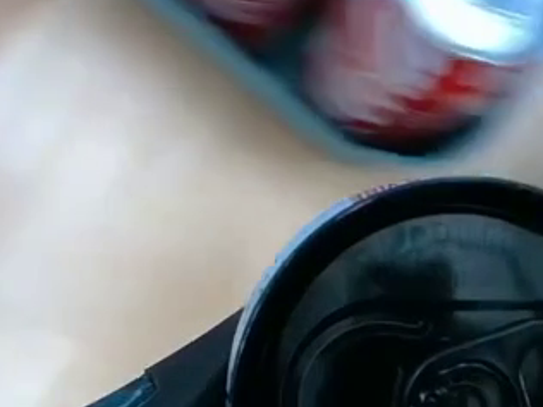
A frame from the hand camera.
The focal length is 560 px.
- Check whether point [42, 241] lies at a greater depth than point [322, 263]. (Y/N)
- Y.
- What distance is there between point [176, 242] and point [347, 126]?
- 96 millimeters.
- Point [176, 242] vs point [299, 344]: is the first one farther from the camera? (Y/N)
- Y.
- Compare point [490, 215] with point [347, 126]: which one is closer to the camera?
- Point [490, 215].
- Is distance camera to point [71, 115] smaller than 500 millimeters? (Y/N)
- Y.
- What is the true 3D distance from point [42, 241] to point [490, 215]?
- 225 millimeters.
- How far does point [71, 115] sit from point [299, 344]?
- 220 millimeters.
